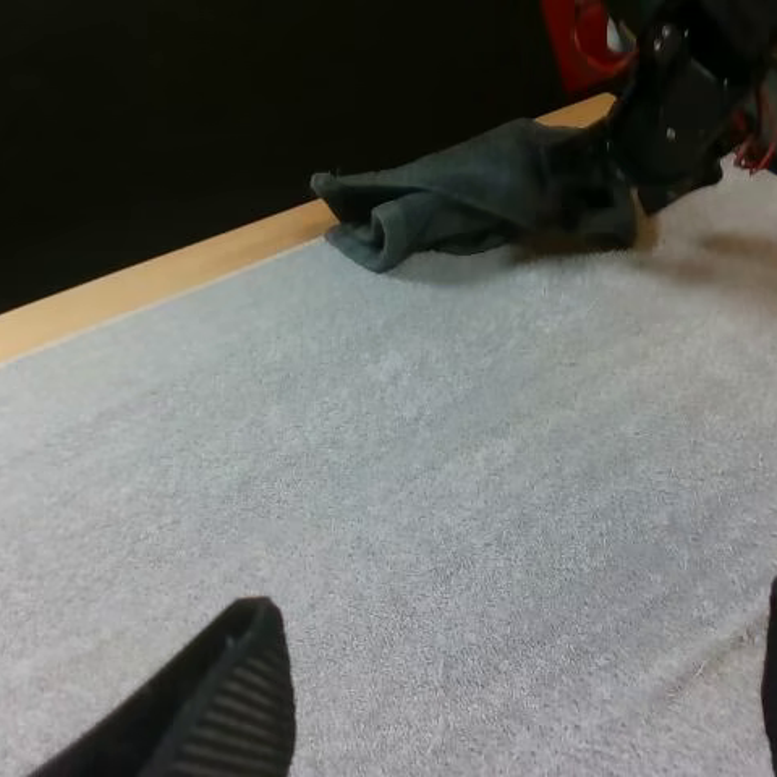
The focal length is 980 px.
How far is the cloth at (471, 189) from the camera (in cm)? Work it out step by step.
Real span ≈ 7.8 cm
Edges: (466, 142), (478, 251)
Span in pixels = √((478 - 466)² + (251 - 142)²) = 110 px
Distance from the camera = focal length · real span / span in pixels = 980 · 7.8 / 110 = 69.5 cm
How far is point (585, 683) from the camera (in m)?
0.467
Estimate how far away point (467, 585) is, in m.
0.508
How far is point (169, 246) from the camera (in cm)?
75.9
